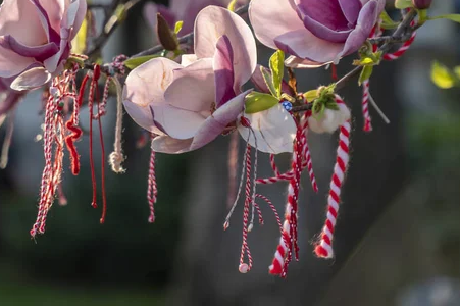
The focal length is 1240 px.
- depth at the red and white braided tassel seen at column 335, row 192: 37.2 inches.
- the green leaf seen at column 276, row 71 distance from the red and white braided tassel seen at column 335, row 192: 4.0 inches.
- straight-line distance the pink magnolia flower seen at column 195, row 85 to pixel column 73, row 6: 4.2 inches.
